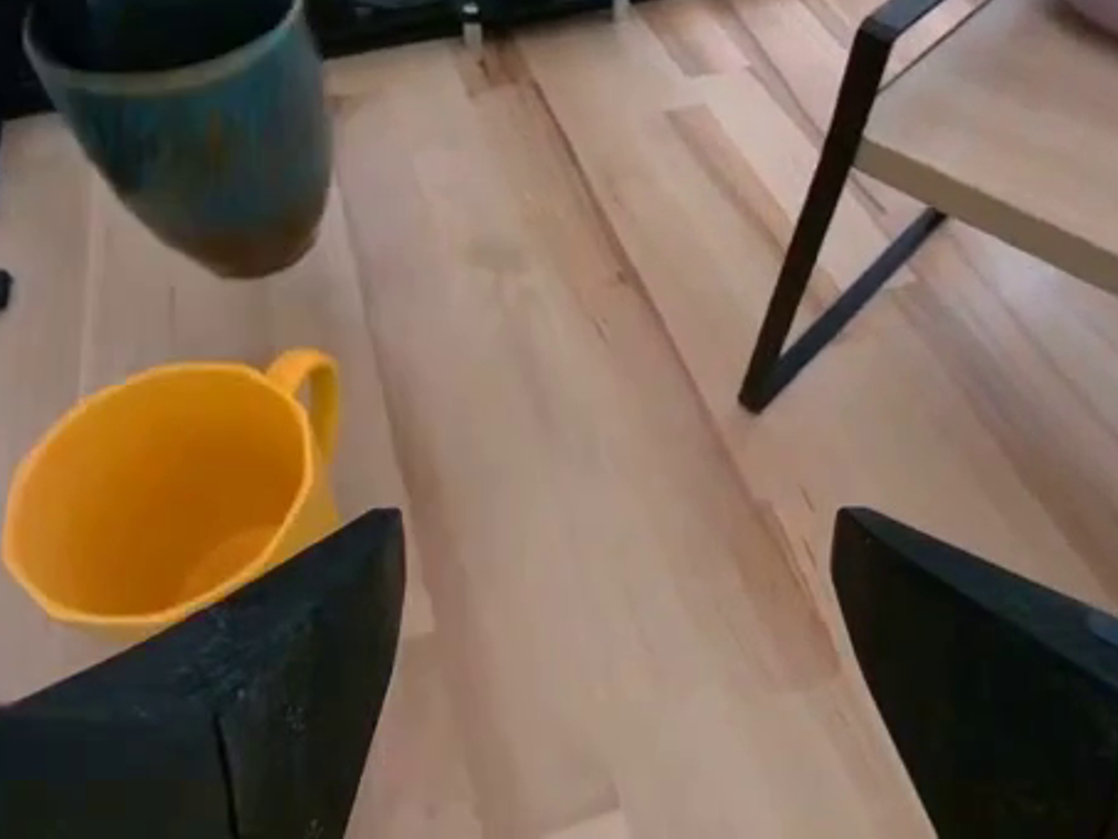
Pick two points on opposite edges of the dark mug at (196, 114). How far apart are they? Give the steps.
Physical size ≈ 9.3 cm
Edges: (95, 165), (318, 54)
Size in pixels = √((318 − 95)² + (165 − 54)²) = 249 px
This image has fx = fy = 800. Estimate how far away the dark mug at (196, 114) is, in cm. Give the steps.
Distance from the camera = focal length × physical size / size in pixels = 800 × 9.3 / 249 = 29.9 cm
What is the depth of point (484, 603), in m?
0.310
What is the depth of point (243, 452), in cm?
28.5
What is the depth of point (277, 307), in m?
0.407
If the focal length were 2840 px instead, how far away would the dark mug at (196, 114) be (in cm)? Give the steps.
Distance from the camera = focal length × physical size / size in pixels = 2840 × 9.3 / 249 = 106.1 cm
